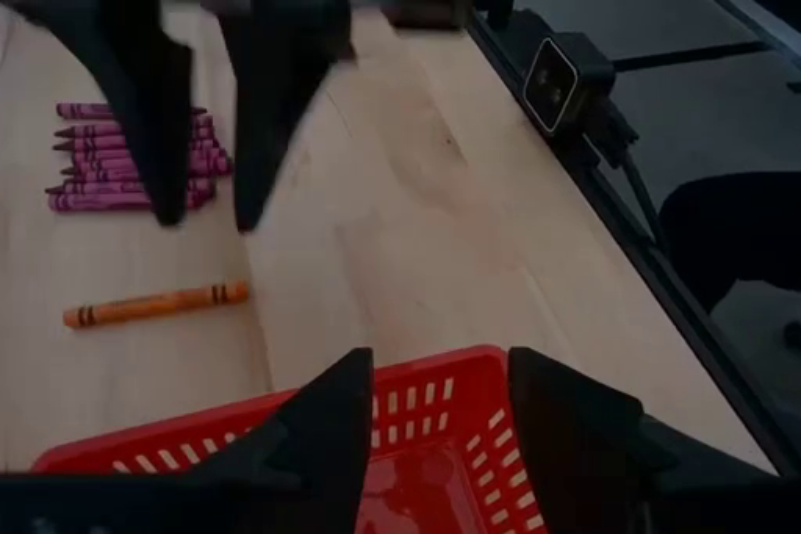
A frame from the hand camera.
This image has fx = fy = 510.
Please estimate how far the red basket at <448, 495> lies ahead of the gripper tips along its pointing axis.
0.066m.
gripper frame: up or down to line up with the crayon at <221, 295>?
To aim directly at the crayon at <221, 295>, the end effector must shift, in its own frame, down.
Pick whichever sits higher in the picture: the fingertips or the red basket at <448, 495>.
In the picture, the fingertips appear higher than the red basket at <448, 495>.
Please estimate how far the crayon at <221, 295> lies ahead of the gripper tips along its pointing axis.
0.137m.
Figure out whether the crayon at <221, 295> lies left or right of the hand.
Hmm, left.
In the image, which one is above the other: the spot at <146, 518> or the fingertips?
The fingertips appear above the spot at <146, 518> in the image.
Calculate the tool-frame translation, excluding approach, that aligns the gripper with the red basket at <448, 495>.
It's 0.008m right and 0.093m down in the gripper's frame.
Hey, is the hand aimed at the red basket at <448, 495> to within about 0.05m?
No
